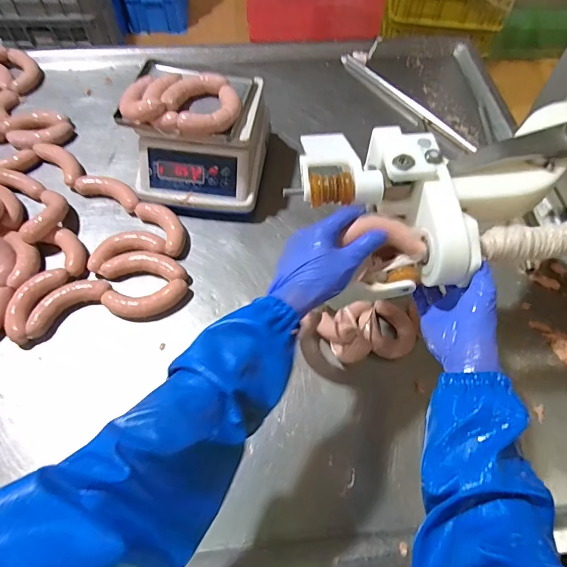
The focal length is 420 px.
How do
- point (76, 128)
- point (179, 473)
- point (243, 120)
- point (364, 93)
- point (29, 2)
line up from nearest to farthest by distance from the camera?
point (179, 473), point (243, 120), point (76, 128), point (364, 93), point (29, 2)

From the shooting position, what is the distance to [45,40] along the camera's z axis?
190.6cm

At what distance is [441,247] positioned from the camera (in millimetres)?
439

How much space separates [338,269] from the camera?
0.447 metres

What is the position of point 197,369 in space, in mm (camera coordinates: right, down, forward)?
(-76, 76, 368)

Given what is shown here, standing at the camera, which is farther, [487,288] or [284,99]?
[284,99]

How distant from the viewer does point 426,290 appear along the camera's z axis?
52.5 cm

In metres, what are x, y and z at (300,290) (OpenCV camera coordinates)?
(0.017, 0.007, 0.431)

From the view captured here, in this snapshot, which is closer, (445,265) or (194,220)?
(445,265)

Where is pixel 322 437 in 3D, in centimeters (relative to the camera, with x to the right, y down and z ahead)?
(5.8, 22.8, 61.3)

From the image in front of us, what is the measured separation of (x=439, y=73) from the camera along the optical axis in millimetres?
1083

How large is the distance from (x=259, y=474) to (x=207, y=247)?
403 millimetres

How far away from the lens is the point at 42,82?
1.011 m

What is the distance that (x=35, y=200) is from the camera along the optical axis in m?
0.838

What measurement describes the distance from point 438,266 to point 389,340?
0.841 ft

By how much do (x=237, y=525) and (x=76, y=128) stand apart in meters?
0.863

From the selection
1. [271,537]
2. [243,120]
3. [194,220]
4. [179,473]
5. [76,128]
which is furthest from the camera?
[76,128]

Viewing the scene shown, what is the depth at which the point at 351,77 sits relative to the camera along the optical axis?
1.048 meters

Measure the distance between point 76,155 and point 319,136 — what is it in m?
0.597

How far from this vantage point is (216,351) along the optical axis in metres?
0.380

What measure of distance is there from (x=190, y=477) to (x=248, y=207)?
54.7 centimetres

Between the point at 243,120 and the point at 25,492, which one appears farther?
the point at 243,120

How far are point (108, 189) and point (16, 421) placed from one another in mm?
440
